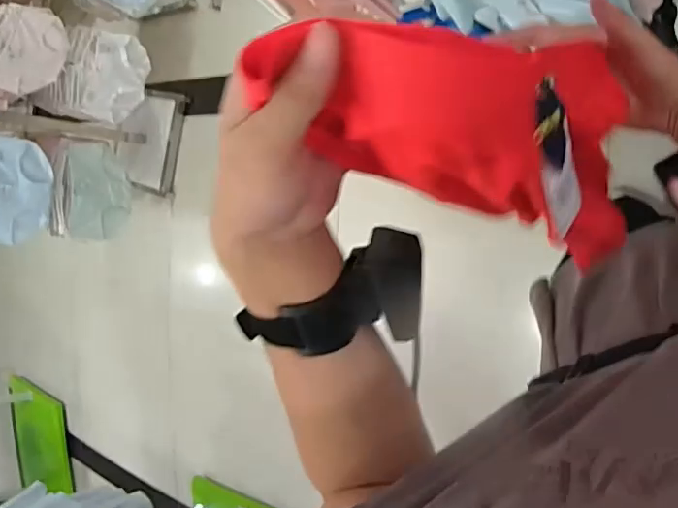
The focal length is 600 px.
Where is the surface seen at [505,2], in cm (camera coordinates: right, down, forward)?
(20.8, -32.2, 69.3)

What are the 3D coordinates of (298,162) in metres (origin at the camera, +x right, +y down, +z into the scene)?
(-0.018, -0.039, 0.258)

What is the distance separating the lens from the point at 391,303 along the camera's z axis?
1.168 ft

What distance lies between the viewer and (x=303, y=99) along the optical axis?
0.753ft

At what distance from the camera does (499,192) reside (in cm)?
25.8

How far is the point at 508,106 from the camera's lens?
8.97 inches

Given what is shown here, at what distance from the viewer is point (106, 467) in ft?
8.692

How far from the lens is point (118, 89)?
1.835 meters

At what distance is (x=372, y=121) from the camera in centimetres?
23.3

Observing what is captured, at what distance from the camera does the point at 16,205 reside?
1.622 metres

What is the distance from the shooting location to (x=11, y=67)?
1.535m
